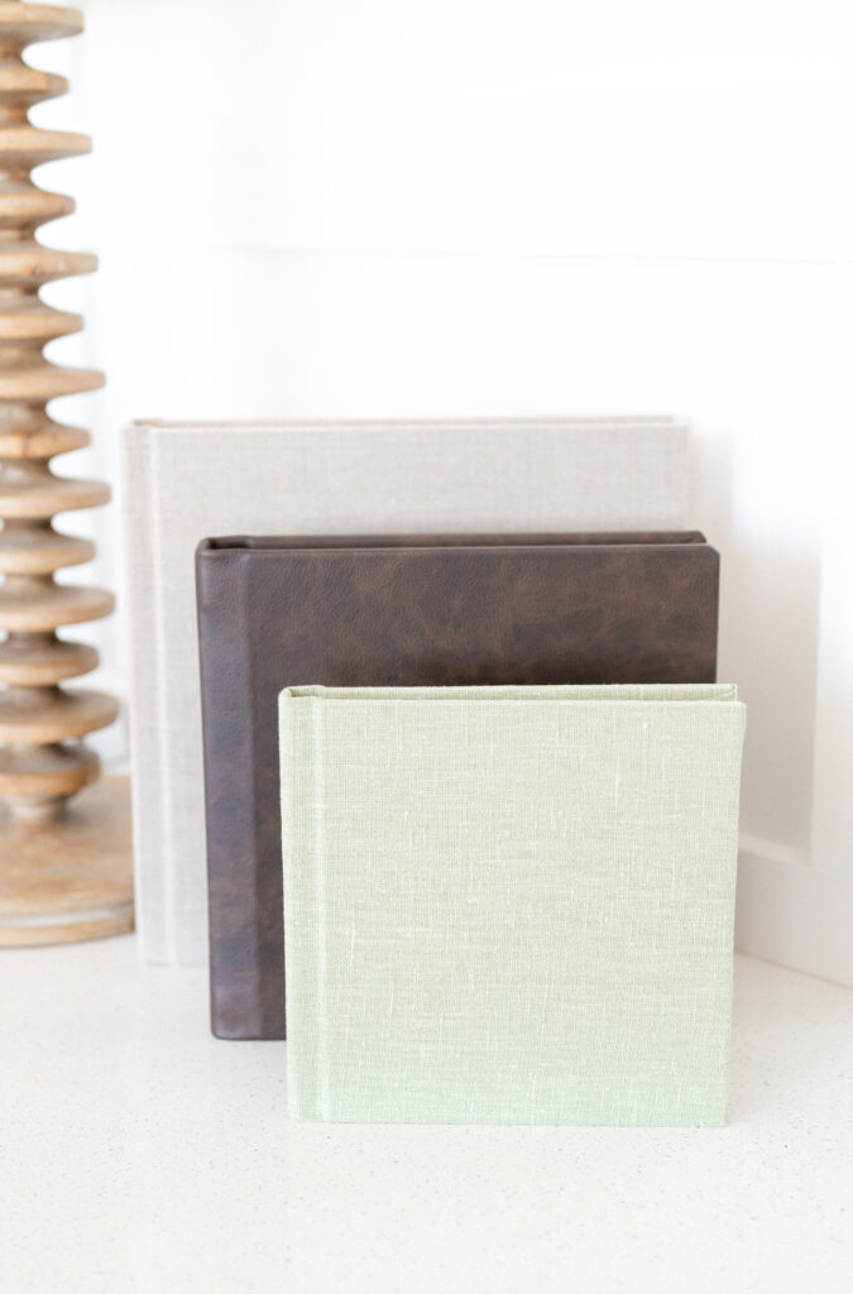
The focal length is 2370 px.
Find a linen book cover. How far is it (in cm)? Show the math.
Pixel: (320, 503)
Edges: (129, 713), (665, 418)
Size in pixels = √((665 - 129)² + (713 - 418)²) = 612 px
Actual size ≈ 33.2 cm
Depth = focal length × actual size / size in pixels = 2370 × 33.2 / 612 = 128.6 cm
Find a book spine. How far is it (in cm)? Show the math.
Pixel: (144, 696)
Edges: (137, 425), (152, 961)
Size in pixels = √((152 - 137)² + (961 - 425)²) = 536 px
Actual size ≈ 29.7 cm
Depth = focal length × actual size / size in pixels = 2370 × 29.7 / 536 = 131.3 cm
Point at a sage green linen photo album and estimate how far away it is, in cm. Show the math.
Pixel: (509, 902)
Edges: (287, 921), (734, 882)
Size in pixels = √((734 - 287)² + (921 - 882)²) = 449 px
Actual size ≈ 21.7 cm
Depth = focal length × actual size / size in pixels = 2370 × 21.7 / 449 = 114.5 cm
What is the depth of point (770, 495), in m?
1.322
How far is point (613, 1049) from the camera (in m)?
1.159
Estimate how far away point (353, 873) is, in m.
1.145
